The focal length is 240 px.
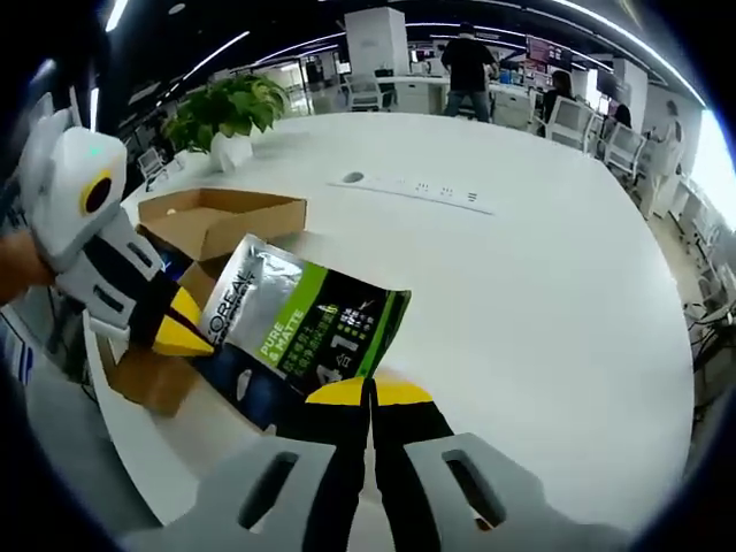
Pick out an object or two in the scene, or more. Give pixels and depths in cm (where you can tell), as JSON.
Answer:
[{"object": "potted plant", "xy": [224, 108], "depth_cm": 44.0}, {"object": "white table", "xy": [518, 266], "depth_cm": 24.5}, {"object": "power strip", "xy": [420, 189], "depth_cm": 37.0}, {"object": "open cardboard shoe box", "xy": [217, 219]}, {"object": "pouch", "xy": [300, 323], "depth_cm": 15.4}]

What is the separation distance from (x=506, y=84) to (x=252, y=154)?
186.79 inches

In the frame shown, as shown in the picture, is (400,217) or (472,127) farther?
(472,127)

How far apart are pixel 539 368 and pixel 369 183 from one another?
36.7cm

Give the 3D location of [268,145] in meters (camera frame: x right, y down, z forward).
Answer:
(-0.340, -0.430, 0.693)

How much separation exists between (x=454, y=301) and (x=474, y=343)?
4.7cm

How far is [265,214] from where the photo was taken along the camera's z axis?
229 millimetres

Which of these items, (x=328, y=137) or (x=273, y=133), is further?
(x=273, y=133)

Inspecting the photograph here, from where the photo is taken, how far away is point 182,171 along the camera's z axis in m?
0.791

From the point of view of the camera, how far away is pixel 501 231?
286 millimetres

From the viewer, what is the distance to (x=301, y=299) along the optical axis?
162 mm

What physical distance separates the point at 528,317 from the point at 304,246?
10.87 inches

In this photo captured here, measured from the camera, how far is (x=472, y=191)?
35.5cm

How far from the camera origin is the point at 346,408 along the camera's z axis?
0.250ft

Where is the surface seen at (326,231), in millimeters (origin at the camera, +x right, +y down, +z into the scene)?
(-58, -54, 321)

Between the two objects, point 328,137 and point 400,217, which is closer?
point 400,217

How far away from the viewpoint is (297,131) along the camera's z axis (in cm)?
76.2

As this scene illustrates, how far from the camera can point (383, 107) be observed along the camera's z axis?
8.653 feet
